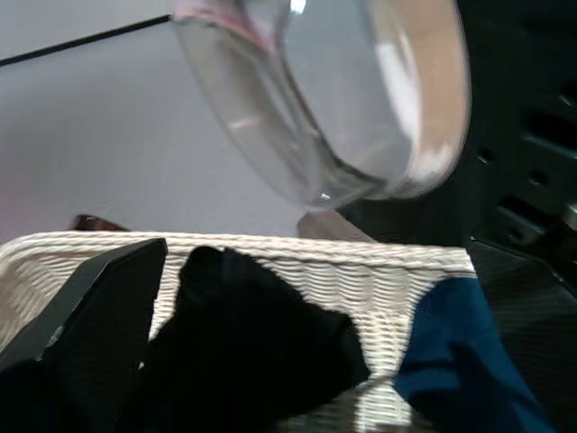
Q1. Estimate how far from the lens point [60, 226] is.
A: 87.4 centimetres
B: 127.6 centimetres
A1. A

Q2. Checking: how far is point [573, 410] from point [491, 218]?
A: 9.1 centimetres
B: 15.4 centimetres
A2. B

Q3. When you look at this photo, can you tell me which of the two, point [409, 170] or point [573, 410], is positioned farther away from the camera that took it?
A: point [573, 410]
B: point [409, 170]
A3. B

